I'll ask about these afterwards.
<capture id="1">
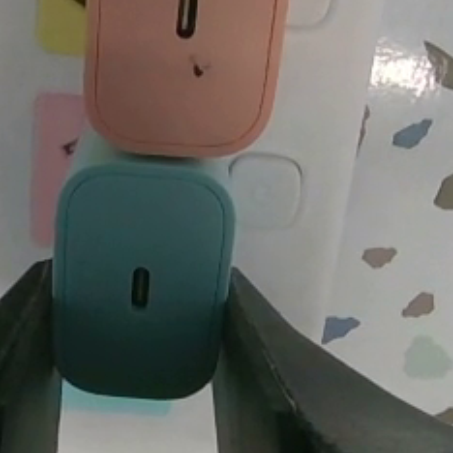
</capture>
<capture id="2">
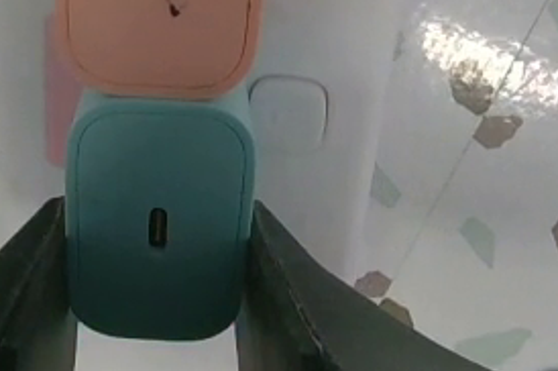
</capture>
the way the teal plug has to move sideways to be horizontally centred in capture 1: right.
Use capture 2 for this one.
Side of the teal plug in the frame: left.
